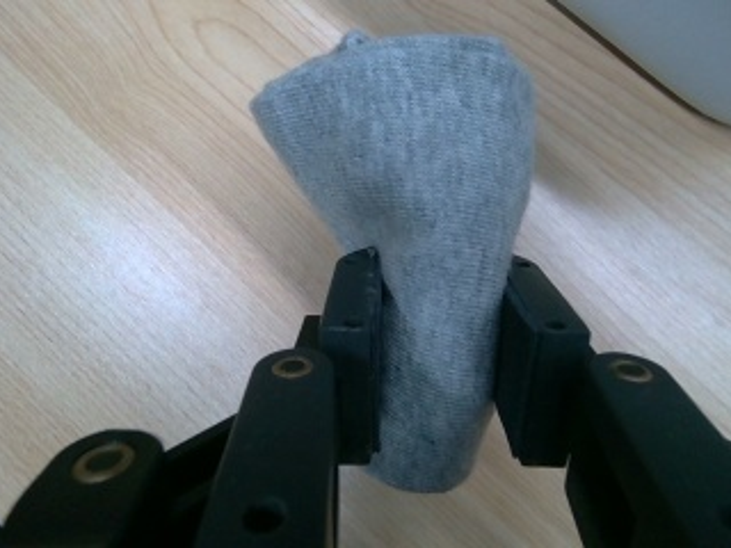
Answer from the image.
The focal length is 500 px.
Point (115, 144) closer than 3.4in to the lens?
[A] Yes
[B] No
B
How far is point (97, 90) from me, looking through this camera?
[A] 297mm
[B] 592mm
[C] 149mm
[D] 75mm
C
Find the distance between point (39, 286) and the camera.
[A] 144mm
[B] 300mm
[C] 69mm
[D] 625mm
A
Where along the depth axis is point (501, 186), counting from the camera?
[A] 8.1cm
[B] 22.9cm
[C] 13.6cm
A
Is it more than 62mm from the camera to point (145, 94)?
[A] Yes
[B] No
A
